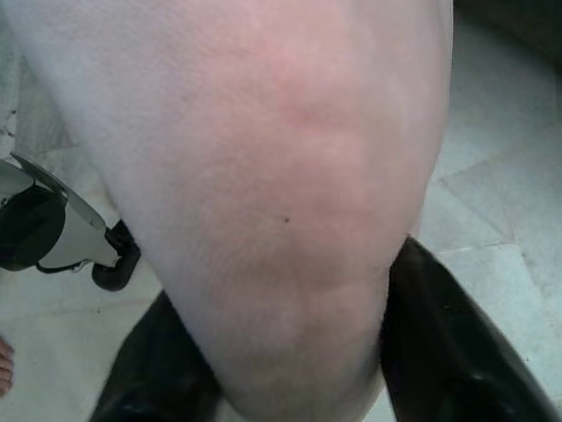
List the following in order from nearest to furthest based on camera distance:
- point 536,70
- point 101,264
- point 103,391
1. point 103,391
2. point 101,264
3. point 536,70

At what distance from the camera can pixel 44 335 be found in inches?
26.78

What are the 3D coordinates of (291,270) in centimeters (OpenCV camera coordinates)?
(0.1, 0.8, 5.5)

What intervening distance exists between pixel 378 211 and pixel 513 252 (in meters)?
0.676

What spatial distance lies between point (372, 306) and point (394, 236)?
0.012m

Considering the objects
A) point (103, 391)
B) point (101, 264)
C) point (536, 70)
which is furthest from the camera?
point (536, 70)

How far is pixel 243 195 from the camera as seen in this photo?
0.053m

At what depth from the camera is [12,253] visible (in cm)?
36.0

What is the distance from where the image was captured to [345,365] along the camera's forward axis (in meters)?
0.064

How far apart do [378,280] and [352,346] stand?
0.011m

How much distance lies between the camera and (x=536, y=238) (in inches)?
24.79

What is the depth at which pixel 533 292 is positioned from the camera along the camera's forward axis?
0.619 meters

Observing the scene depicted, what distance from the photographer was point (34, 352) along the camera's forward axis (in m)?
0.678

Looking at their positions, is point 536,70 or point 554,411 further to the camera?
point 536,70

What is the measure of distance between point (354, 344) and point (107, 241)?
574mm

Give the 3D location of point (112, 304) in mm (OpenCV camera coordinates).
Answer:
(-291, 160, 674)

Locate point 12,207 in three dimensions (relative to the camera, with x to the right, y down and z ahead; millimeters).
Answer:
(-242, -4, 350)

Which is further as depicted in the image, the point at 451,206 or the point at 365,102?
the point at 451,206

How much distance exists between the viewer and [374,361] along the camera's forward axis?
0.235 ft

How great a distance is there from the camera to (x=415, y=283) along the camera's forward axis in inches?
2.58

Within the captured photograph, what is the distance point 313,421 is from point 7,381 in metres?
0.809
